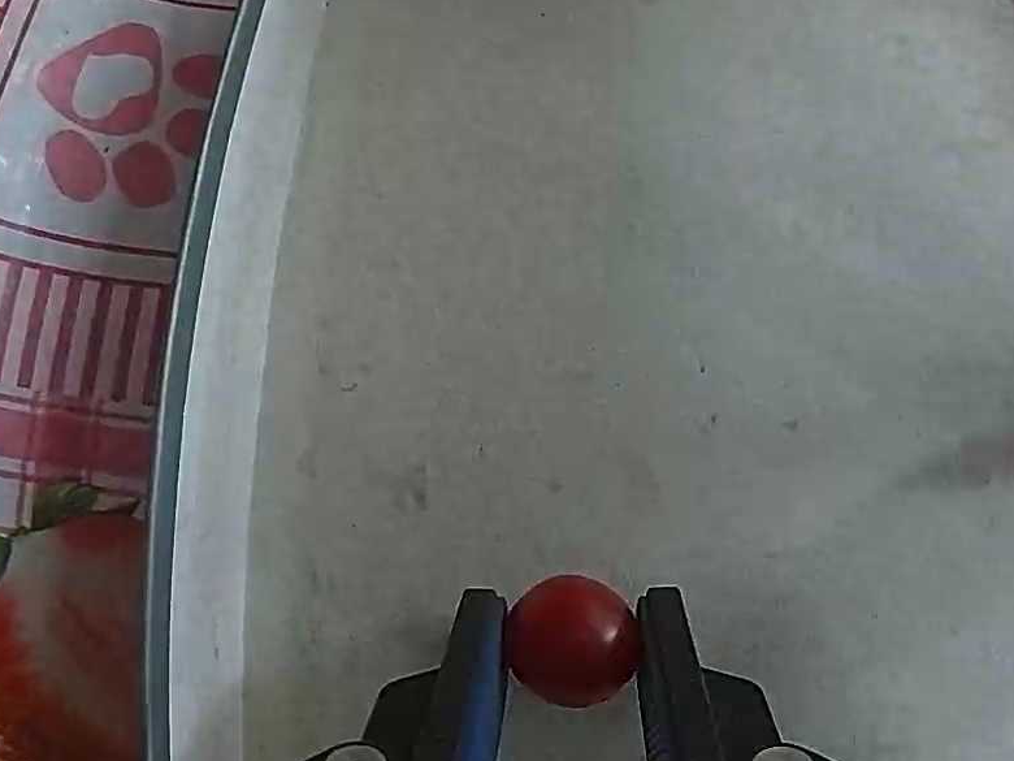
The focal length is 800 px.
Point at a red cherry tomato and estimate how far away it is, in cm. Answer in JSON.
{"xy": [576, 647], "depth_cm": 11.4}
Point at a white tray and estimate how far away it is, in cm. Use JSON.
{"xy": [677, 200], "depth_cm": 14.7}
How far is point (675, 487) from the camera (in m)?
0.136
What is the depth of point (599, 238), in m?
0.145
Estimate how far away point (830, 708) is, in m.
0.128
